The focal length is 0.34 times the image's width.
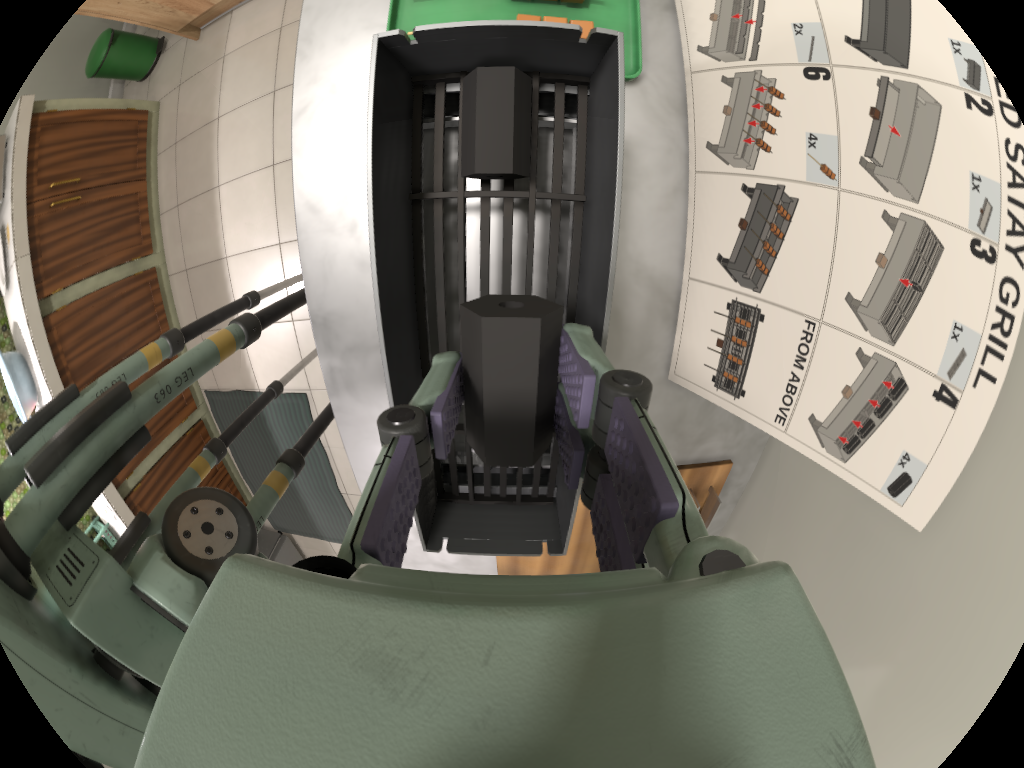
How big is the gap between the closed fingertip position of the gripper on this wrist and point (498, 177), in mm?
127

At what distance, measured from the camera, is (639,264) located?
11.43 inches

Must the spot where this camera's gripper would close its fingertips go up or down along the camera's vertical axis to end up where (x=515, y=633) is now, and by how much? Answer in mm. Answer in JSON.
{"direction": "down", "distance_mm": 23}

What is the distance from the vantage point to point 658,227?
0.27 metres

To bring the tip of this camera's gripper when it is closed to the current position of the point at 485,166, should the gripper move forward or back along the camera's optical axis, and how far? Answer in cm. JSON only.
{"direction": "forward", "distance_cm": 2.0}

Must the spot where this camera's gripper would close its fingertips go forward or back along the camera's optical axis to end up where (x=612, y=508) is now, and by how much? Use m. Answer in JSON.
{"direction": "back", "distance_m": 0.047}

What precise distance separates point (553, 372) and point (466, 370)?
3.3 centimetres

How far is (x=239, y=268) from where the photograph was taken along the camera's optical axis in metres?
1.02

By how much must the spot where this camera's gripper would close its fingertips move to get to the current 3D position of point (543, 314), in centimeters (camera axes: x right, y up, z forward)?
(1.1, 2.6, -1.7)

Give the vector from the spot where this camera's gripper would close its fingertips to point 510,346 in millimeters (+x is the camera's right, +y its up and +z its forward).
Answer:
(0, 16, -16)

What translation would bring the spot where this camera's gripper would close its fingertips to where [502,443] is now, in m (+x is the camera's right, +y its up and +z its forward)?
(-0.003, -0.020, 0.002)

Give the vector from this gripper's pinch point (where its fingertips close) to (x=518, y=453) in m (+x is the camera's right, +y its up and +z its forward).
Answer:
(0.003, -0.024, 0.004)

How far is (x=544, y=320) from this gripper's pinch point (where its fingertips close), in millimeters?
32

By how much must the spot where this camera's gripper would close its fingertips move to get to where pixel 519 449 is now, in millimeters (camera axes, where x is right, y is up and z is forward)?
(3, -22, 4)

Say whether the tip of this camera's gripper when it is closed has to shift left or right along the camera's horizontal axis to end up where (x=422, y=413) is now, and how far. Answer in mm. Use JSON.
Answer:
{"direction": "left", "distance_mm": 25}

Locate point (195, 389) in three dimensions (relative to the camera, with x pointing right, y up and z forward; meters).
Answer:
(-1.607, -0.028, 1.236)

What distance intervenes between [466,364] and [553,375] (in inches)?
1.32

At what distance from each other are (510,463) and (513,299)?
65mm

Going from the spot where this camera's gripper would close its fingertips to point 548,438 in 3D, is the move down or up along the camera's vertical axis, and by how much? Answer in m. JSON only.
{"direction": "down", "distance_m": 0.020}

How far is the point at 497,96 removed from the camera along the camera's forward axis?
0.13 meters
